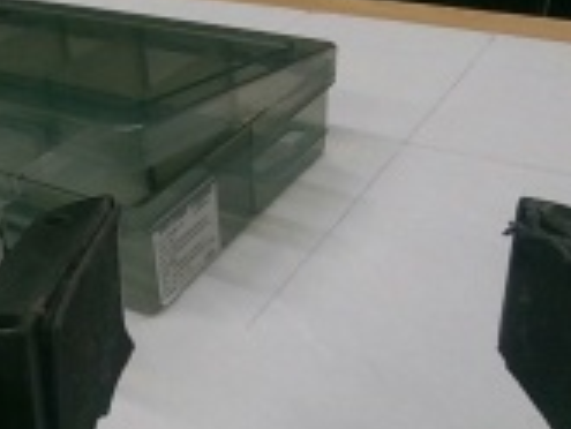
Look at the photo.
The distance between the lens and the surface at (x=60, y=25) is 0.359m.
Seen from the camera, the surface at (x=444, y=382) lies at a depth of 0.212m.
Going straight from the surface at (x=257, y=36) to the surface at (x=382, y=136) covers 0.071m.
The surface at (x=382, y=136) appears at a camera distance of 0.340m.
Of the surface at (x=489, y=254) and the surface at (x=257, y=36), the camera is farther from the surface at (x=257, y=36).
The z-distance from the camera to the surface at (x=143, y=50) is 0.345m.
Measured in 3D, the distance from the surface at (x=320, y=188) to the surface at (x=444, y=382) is 0.111m.
